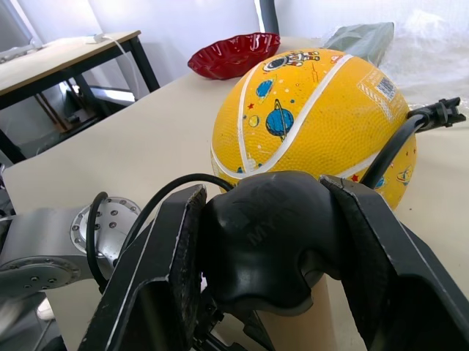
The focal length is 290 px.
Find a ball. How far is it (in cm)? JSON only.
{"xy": [315, 111], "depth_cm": 20.2}
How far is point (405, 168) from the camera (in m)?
0.227
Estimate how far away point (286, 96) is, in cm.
21.2
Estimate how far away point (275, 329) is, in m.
0.078
